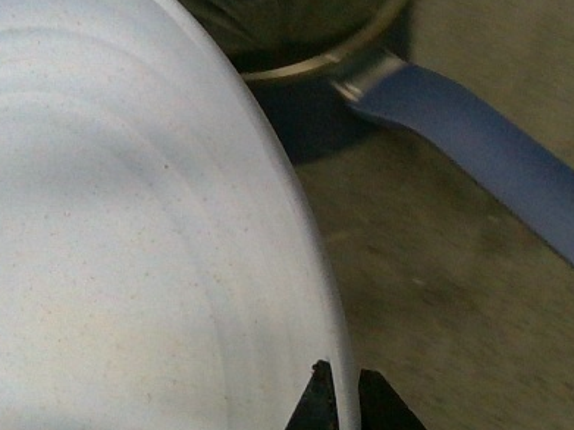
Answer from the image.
viewer distance to the light blue plate seen at (x=35, y=267) - 14.3 centimetres
distance from camera to the spot at (x=341, y=427) - 8.6 centimetres
measured depth of the spot at (x=492, y=377) - 28.7 centimetres
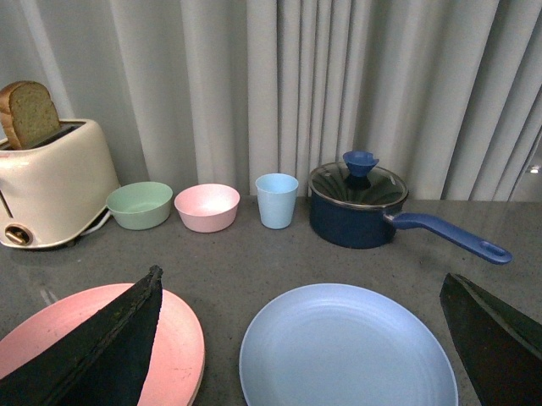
viewer distance to the spot at (x=132, y=244) - 57.5 centimetres
distance from camera to the spot at (x=235, y=299) - 46.7 centimetres
measured depth of the light blue plate seen at (x=347, y=351) - 39.1 centimetres
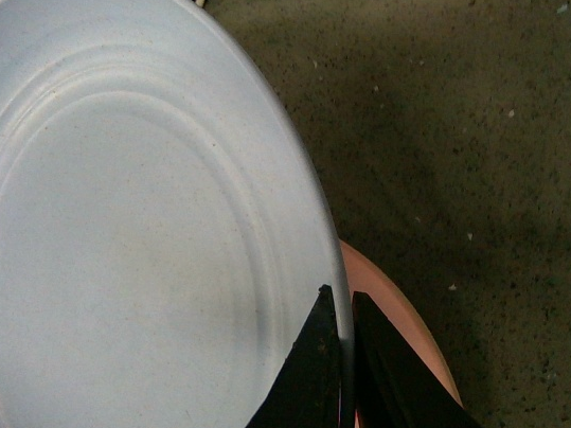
viewer distance to the spot at (x=155, y=391) - 13.8 centimetres
distance from camera to the spot at (x=368, y=101) - 24.9 centimetres
measured depth of the spot at (x=193, y=183) - 13.4 centimetres
